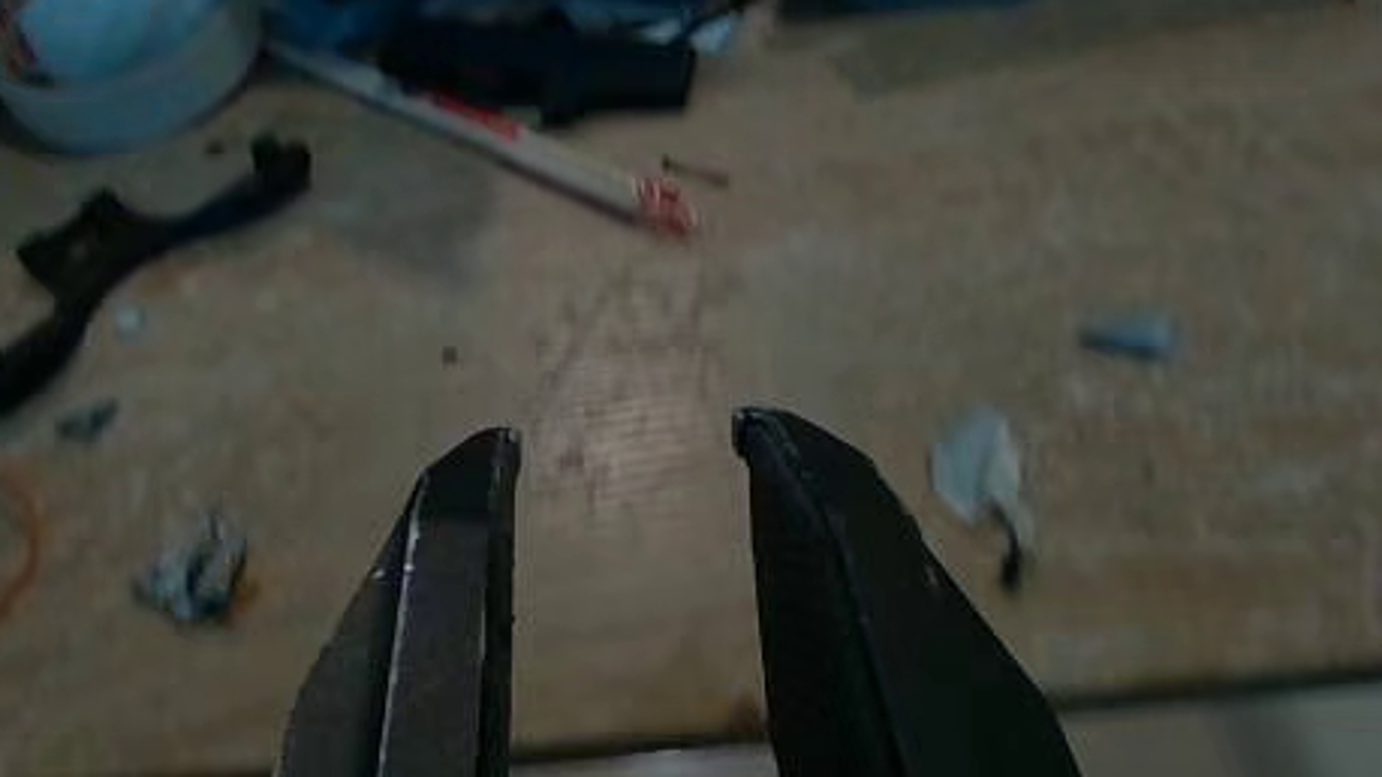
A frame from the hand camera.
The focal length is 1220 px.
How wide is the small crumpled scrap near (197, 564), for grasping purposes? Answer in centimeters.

2.0 cm

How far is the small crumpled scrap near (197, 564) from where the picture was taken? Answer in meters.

0.232 m

